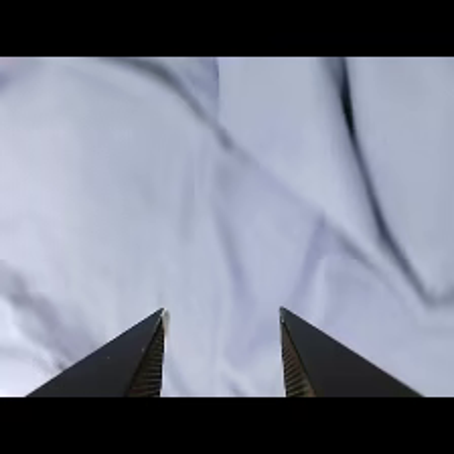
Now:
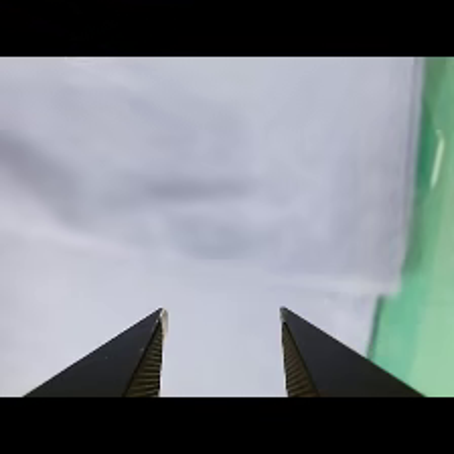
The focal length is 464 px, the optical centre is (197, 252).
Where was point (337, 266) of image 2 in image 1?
out of view
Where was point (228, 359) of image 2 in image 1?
out of view
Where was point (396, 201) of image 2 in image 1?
out of view
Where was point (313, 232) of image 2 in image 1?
out of view
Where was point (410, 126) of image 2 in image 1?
out of view
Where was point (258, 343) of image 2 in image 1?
out of view
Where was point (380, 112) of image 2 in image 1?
out of view
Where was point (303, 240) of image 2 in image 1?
out of view
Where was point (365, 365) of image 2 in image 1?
on the gripper
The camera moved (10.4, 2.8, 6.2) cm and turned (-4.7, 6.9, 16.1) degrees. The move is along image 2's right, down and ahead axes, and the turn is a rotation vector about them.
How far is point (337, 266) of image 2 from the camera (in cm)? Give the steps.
In image 1: out of view, so can't triangulate
Depth by eye ≈ 26.8 cm
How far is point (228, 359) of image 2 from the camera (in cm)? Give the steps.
In image 1: out of view, so can't triangulate
Depth by eye ≈ 32.2 cm
